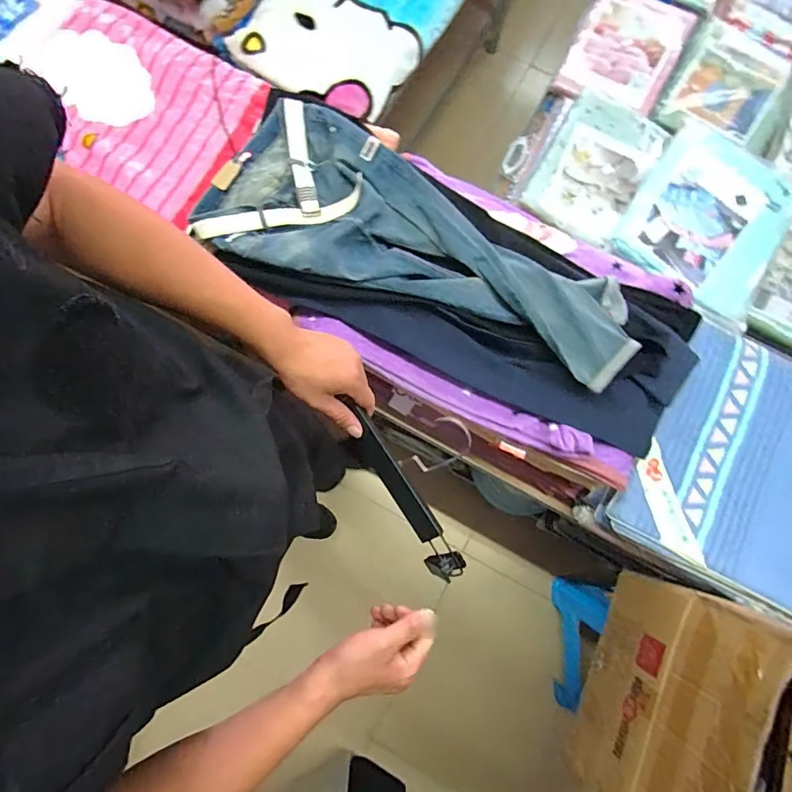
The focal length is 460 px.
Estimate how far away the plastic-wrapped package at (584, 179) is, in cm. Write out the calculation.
Edges: (629, 109), (556, 226)
True size ≈ 31.8 cm
Apparent size = sqrt((629 - 556)^2 + (226 - 109)^2) = 138 px
Depth = focal length * true size / apparent size = 460 * 31.8 / 138 = 106.0 cm
